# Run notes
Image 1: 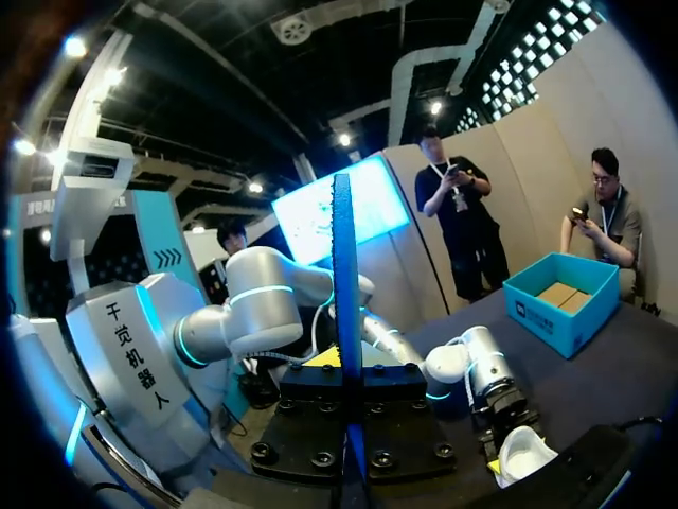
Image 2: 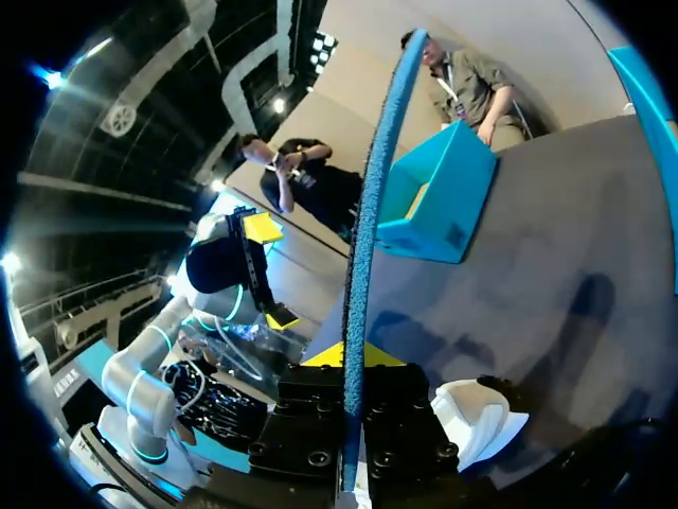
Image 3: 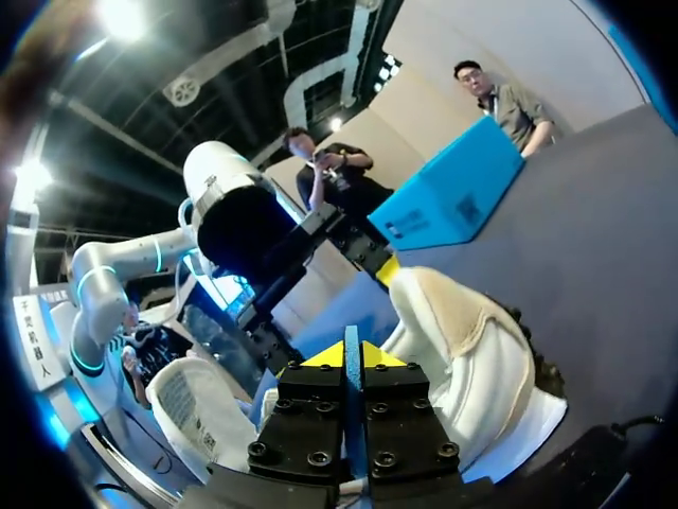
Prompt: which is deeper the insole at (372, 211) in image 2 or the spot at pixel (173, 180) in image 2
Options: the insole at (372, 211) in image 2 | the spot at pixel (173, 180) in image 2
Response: the spot at pixel (173, 180) in image 2

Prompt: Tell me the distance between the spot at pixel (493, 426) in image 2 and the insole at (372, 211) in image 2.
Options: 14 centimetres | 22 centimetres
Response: 22 centimetres

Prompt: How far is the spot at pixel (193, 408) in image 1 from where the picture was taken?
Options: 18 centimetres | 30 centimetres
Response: 30 centimetres

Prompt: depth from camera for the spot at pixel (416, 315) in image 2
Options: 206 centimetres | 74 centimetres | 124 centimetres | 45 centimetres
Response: 45 centimetres

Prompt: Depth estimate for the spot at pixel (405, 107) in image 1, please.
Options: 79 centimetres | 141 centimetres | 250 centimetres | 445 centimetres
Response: 445 centimetres

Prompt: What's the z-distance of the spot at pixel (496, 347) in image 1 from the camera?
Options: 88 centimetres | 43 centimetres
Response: 43 centimetres

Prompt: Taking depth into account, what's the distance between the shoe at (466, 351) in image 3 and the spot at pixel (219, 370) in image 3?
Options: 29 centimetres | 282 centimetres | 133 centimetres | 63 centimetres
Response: 282 centimetres

